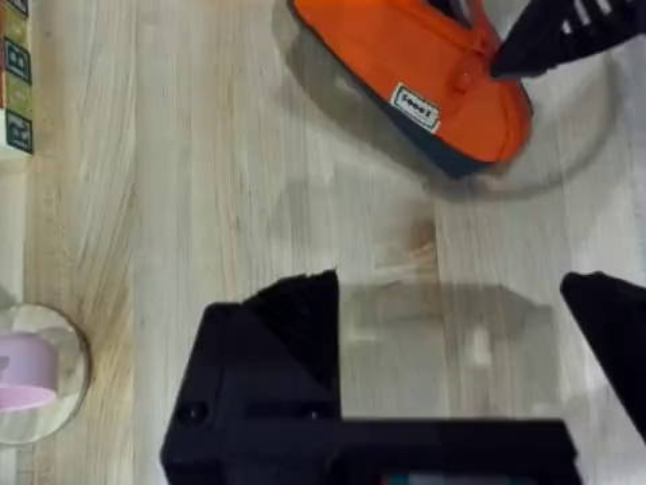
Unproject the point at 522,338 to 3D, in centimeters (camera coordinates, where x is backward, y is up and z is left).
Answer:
(-33.2, -6.6, -13.8)

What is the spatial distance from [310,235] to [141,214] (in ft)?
0.436

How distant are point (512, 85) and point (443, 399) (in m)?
0.208

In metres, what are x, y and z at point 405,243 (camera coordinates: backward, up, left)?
(-0.353, 0.000, -0.060)

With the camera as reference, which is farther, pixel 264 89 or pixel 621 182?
pixel 264 89

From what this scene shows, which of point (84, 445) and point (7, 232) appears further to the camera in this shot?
point (7, 232)

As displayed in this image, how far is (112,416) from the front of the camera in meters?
0.365

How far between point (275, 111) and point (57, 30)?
7.98 inches

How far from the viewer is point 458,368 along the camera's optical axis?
0.336 meters

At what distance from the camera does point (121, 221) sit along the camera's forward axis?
1.266ft

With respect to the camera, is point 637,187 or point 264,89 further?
point 264,89

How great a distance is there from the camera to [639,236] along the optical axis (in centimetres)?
33.1

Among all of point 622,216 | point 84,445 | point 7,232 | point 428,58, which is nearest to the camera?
point 428,58

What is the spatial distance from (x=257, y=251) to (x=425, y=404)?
0.163 metres

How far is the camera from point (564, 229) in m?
0.339

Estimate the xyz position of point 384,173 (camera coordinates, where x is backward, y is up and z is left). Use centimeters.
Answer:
(-36.2, 5.1, -4.6)

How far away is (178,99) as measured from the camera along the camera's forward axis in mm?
394

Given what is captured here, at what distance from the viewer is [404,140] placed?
0.364 m

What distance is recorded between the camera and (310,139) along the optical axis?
0.374 meters

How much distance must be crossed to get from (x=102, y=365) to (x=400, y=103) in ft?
0.945

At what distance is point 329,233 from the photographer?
362 millimetres

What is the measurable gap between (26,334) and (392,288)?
24.0 cm

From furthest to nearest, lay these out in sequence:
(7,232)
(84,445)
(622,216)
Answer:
(7,232), (84,445), (622,216)
